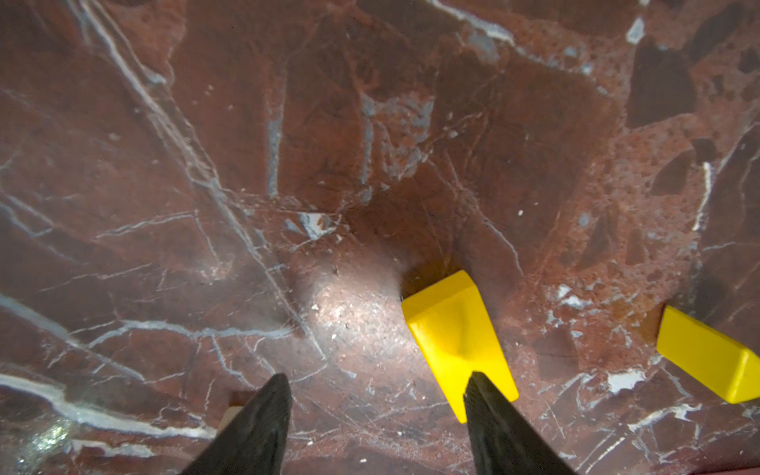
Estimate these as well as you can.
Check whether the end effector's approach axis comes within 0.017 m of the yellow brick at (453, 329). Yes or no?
no
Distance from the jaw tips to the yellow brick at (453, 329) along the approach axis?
0.012 m or so.
